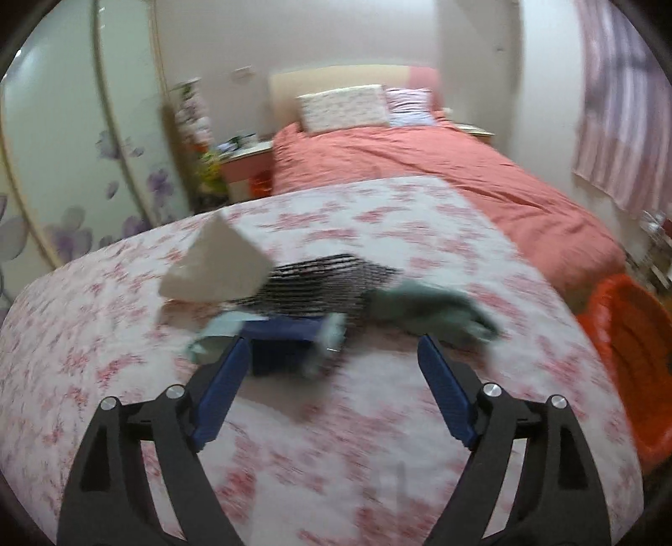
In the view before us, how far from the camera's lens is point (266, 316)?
0.658ft

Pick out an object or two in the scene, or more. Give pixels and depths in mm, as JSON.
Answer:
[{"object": "counter", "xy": [336, 453], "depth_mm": 123}, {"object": "blue wrapper", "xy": [280, 336], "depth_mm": 147}, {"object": "white paper", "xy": [216, 267], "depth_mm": 194}, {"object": "grey wad", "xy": [427, 308], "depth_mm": 165}]

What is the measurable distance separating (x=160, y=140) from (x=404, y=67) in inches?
81.37

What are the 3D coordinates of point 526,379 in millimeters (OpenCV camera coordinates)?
(136, 75, 136)

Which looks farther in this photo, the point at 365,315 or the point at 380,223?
the point at 380,223

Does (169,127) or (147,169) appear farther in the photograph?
(169,127)

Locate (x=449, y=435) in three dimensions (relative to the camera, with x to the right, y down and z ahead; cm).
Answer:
(6.8, 9.7, 12.1)

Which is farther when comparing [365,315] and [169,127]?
[169,127]

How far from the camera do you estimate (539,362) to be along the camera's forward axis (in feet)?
0.47

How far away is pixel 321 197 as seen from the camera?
1.144 feet

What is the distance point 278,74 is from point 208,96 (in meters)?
0.60

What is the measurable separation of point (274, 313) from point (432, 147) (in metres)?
1.55

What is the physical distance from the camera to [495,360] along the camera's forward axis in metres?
0.15

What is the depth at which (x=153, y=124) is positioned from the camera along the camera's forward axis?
1.30 meters

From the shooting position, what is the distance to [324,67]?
1.55 m

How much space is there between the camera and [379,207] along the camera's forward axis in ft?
1.04

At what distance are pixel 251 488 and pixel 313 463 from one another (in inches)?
1.67

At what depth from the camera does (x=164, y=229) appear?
1.139 feet
